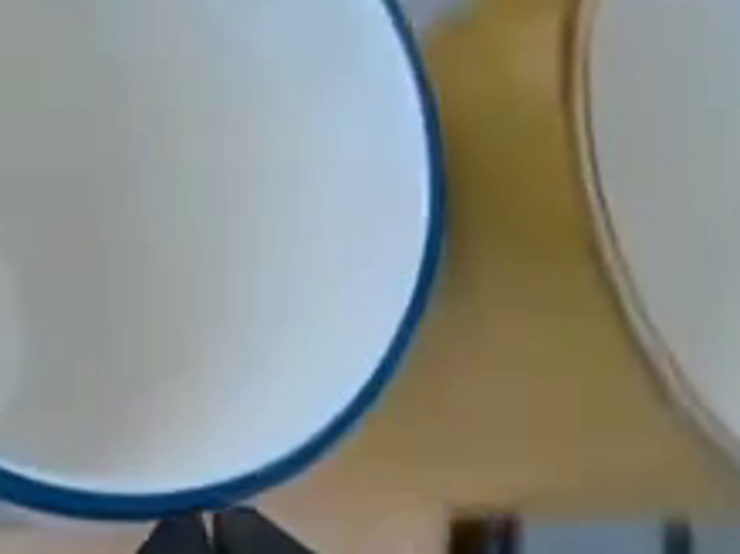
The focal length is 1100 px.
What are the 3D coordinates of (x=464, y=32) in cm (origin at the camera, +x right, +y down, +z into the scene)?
(1.3, -3.8, 18.3)

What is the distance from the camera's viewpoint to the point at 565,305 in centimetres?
15.6

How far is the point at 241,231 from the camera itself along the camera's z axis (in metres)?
0.153

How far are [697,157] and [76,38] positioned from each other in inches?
3.29

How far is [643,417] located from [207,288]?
6.0 centimetres

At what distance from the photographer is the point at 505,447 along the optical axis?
0.177 metres

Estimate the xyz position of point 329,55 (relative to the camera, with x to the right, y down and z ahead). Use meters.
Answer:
(-0.006, -0.028, 0.148)

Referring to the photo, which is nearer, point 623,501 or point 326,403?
point 326,403

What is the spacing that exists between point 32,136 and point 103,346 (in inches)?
1.27

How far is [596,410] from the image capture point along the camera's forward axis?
16.0 cm

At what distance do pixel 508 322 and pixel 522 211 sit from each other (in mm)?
16

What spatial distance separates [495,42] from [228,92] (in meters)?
0.041

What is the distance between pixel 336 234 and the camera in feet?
0.472

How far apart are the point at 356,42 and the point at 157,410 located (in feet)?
0.178

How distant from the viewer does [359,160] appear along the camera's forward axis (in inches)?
5.70

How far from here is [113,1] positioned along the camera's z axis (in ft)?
0.484

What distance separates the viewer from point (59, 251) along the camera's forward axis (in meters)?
0.160

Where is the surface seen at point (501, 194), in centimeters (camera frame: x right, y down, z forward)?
(1.7, -1.1, 16.3)

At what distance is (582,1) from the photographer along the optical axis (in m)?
0.154
